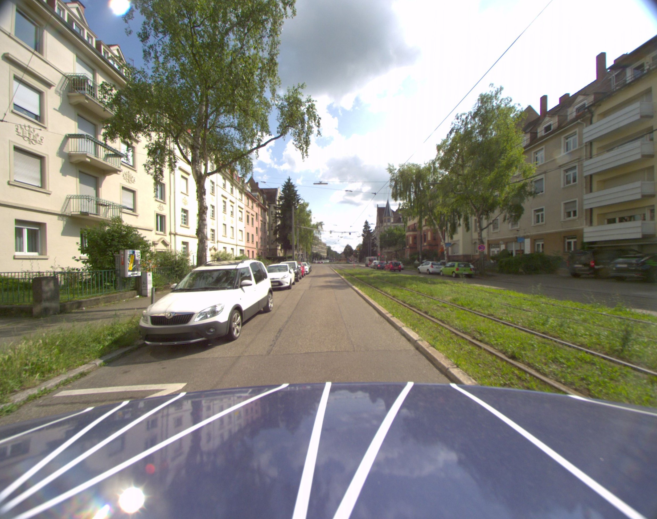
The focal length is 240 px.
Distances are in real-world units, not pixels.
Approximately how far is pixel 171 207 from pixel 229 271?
802 inches

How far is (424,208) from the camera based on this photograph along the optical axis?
2706 centimetres

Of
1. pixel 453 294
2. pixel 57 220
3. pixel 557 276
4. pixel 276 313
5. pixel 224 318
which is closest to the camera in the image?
pixel 224 318

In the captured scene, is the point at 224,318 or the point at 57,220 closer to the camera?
the point at 224,318

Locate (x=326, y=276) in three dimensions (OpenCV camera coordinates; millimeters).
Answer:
(-221, 1687, 24476)

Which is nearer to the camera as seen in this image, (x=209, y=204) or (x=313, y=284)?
(x=313, y=284)

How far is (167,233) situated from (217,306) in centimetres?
2082

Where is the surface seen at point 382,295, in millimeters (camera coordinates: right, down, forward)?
(2474, 1636, 11068)

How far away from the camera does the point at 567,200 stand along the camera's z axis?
23194mm

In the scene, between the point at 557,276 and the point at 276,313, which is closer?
the point at 276,313

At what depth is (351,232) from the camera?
143 feet

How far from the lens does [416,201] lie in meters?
27.7

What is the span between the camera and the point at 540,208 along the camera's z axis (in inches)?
1030

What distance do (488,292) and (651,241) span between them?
17008 mm

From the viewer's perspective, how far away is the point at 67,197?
42.1 feet

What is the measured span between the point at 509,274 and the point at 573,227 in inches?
298

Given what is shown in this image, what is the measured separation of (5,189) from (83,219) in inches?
114

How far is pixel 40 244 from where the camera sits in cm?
1183

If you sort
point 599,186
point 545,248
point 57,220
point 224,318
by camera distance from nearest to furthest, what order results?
point 224,318
point 57,220
point 599,186
point 545,248

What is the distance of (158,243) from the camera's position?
64.7 feet

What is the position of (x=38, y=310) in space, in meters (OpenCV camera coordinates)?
(-7.71, 1.35, 6.42)

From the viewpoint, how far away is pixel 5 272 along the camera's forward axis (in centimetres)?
1030

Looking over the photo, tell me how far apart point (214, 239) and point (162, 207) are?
33.7 feet
